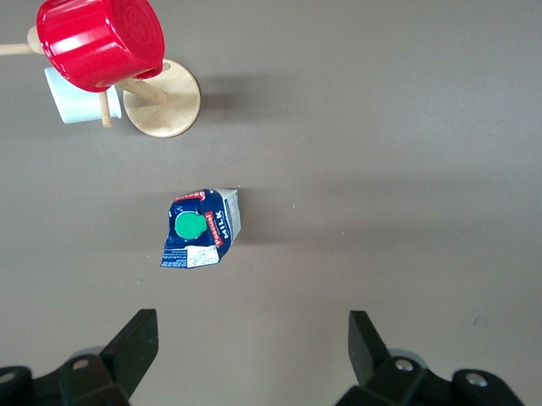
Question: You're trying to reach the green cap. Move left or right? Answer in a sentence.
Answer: Pretty sure it's left.

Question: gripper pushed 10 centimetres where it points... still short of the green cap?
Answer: yes

